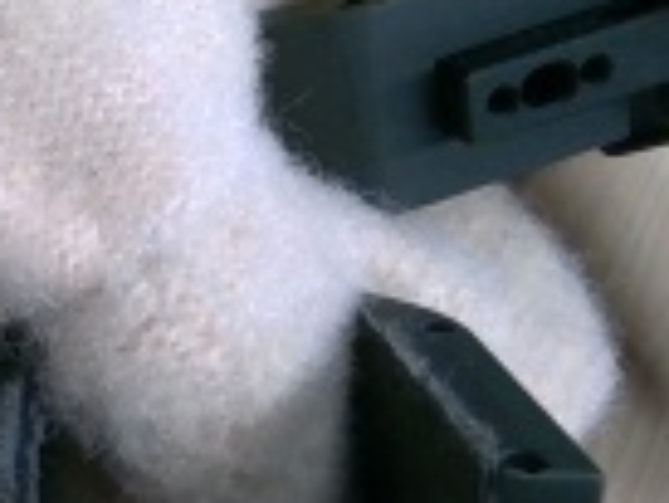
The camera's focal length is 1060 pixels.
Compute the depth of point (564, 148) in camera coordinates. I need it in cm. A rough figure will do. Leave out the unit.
12

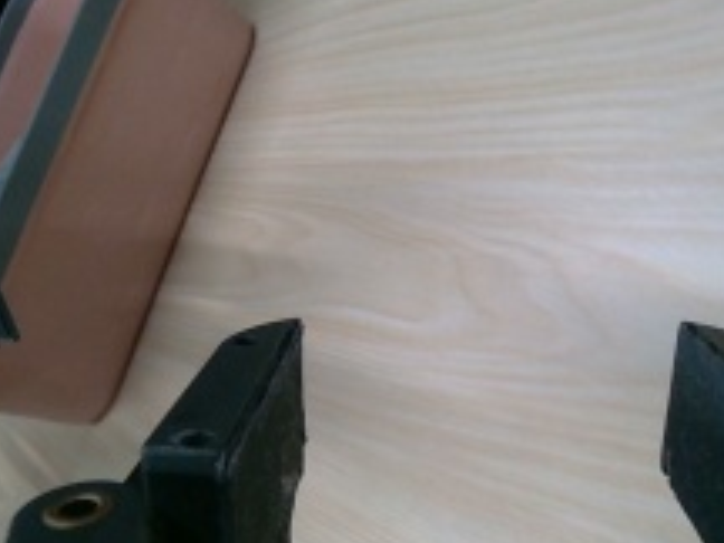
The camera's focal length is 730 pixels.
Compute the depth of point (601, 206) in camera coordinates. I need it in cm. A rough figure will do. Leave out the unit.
20

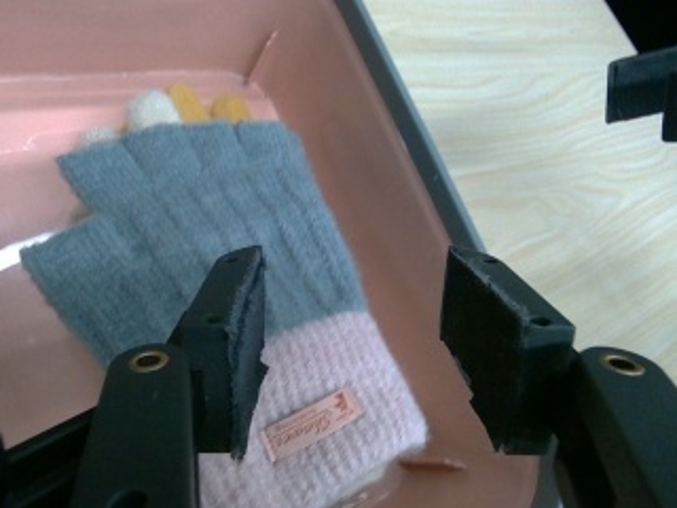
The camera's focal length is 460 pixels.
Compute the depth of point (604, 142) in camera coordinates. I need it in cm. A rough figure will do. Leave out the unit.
46

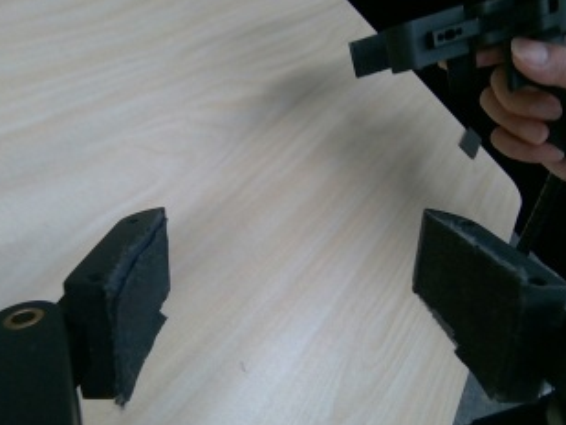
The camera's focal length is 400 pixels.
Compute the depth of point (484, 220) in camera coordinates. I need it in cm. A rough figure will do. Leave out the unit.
38

